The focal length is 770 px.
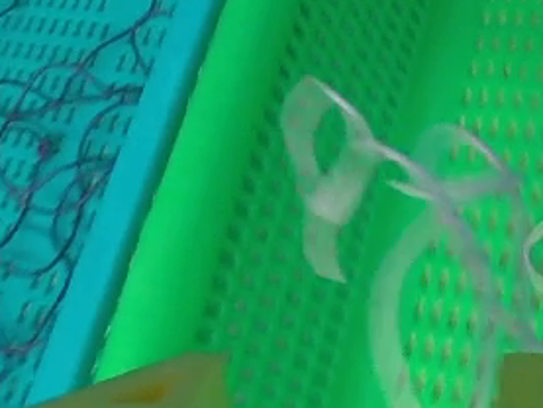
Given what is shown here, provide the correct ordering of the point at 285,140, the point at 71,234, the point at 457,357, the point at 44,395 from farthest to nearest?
the point at 71,234, the point at 457,357, the point at 285,140, the point at 44,395

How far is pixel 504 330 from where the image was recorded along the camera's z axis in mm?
256

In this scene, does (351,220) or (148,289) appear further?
(351,220)

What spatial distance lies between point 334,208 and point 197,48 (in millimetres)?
75

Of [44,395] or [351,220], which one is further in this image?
[351,220]

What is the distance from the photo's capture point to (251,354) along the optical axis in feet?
0.779

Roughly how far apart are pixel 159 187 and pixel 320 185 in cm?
6.0

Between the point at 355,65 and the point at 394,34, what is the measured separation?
1.07 inches

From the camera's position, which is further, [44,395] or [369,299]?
[369,299]

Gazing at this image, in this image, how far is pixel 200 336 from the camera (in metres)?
0.221

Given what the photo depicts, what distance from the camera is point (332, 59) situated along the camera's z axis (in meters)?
0.252

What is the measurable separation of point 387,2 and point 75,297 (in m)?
0.148

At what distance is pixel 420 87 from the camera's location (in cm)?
28.8

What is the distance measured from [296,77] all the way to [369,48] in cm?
4.3

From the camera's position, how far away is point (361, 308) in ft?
0.908

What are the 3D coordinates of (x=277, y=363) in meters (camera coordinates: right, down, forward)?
(0.003, 0.049, 0.248)

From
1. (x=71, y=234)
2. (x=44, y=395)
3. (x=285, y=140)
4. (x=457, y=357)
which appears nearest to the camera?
(x=44, y=395)

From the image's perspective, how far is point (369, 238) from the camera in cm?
27.7

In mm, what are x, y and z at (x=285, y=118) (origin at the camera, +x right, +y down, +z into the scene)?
(5, -27, 236)

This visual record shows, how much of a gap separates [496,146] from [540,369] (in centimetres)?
20.3

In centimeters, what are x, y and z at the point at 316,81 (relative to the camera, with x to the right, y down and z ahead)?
(1.5, -4.0, 24.7)

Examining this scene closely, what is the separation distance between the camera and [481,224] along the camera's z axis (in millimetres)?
270

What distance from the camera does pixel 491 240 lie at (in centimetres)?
26.7
